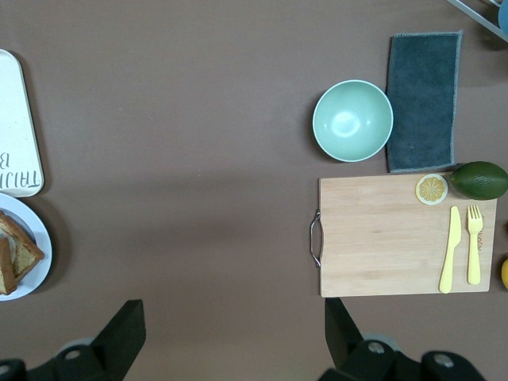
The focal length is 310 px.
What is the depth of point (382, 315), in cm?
61.5
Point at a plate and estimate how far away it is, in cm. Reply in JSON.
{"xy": [13, 208], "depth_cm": 56.8}
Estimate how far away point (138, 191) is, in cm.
58.8
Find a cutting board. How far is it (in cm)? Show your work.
Pixel: (385, 240)
Endpoints: (323, 237), (493, 231)
Apparent span = √((493 − 323)² + (237 − 231)²) = 170 px
Real span ≈ 32.2 cm
Depth = focal length × real span / apparent span = 310 × 32.2 / 170 = 58.7 cm
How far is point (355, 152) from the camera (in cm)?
53.9
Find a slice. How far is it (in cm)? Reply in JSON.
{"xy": [25, 253], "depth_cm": 56.6}
